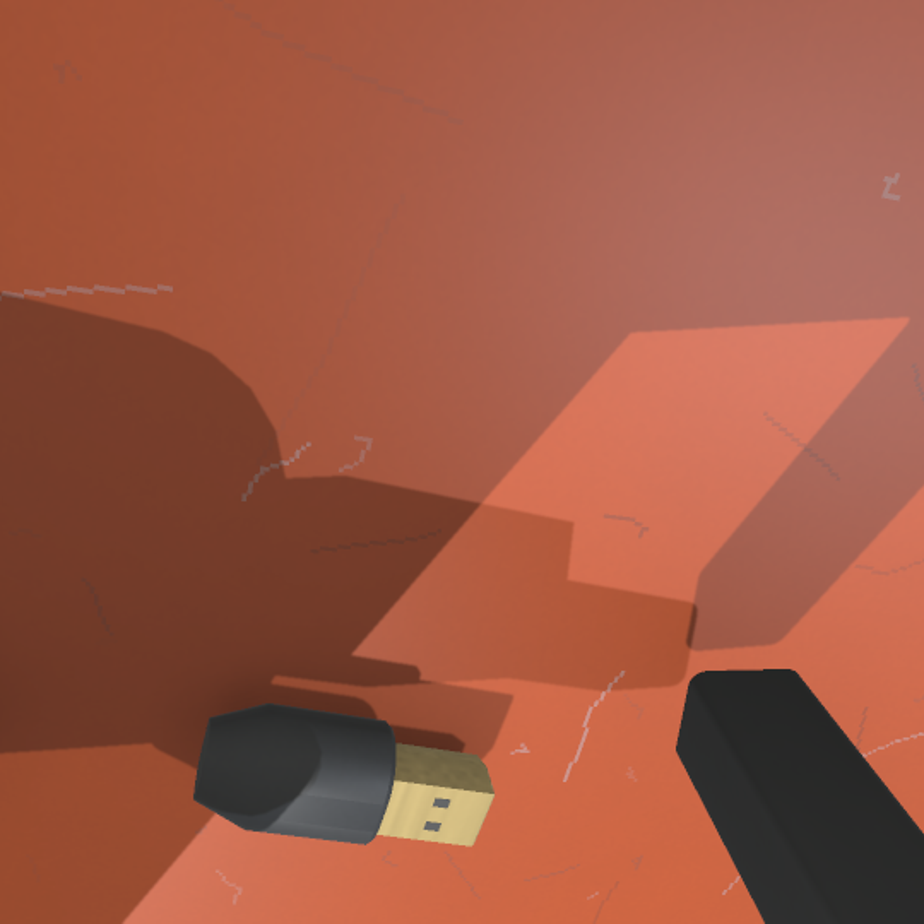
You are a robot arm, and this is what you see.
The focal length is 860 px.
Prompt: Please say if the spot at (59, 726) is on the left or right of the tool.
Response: Pretty sure it's left.

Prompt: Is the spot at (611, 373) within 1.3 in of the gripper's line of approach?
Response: no

